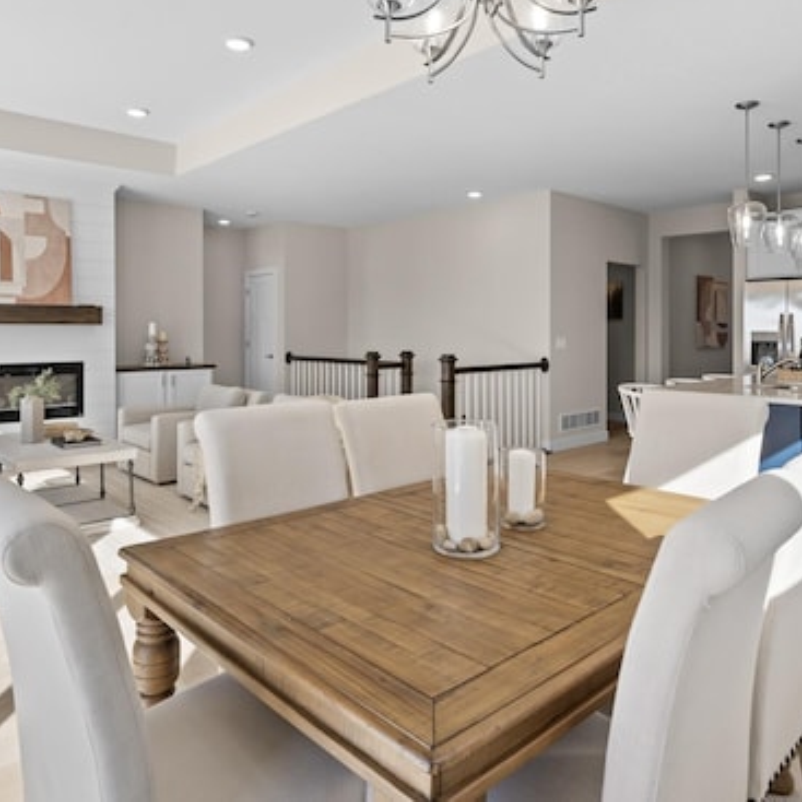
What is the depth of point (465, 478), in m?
1.393
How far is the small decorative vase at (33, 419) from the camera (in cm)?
438.3
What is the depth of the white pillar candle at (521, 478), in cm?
161.7
